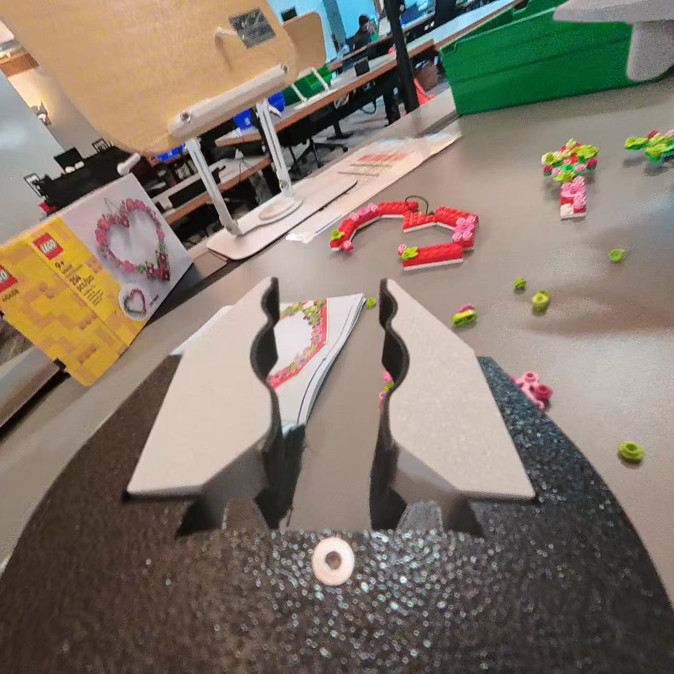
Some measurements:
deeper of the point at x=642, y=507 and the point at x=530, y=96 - the point at x=530, y=96
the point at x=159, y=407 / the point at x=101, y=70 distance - 43.7 centimetres
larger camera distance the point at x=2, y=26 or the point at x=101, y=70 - the point at x=2, y=26
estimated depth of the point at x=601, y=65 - 41.4 centimetres
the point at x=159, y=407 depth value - 7.8 centimetres
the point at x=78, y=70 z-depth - 32.3 centimetres
